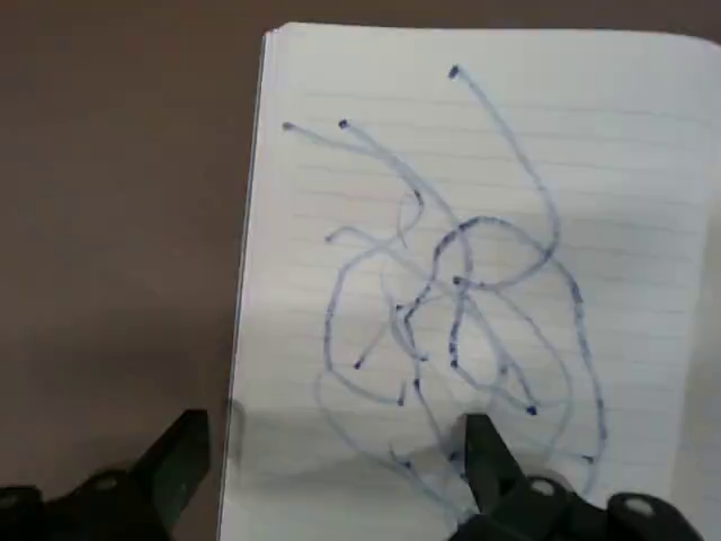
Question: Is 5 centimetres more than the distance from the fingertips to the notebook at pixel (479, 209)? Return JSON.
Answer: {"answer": false}

